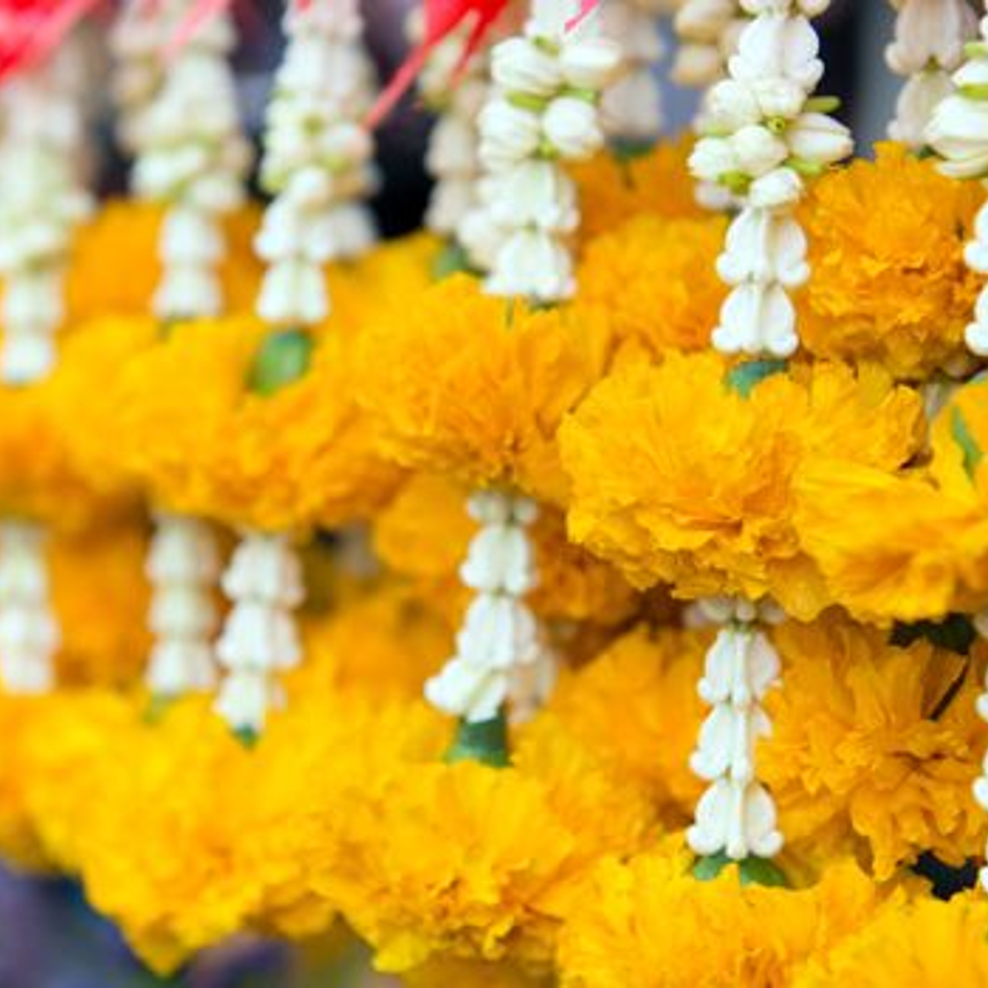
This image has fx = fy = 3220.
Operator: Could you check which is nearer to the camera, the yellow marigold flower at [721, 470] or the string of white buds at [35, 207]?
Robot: yellow marigold flower
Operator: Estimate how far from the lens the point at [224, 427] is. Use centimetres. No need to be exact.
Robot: 66
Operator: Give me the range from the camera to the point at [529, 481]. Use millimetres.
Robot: 610
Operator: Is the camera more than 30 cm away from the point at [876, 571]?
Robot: yes
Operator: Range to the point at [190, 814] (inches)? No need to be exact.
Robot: 26
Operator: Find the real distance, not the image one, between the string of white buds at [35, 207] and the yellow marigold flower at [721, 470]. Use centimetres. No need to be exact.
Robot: 25
